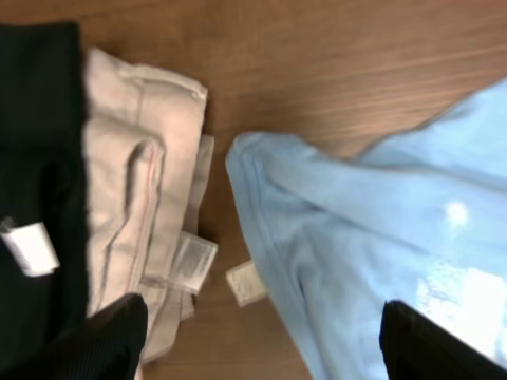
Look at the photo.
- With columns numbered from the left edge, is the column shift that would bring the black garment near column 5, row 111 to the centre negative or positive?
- positive
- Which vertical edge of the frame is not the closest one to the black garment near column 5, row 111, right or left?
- right
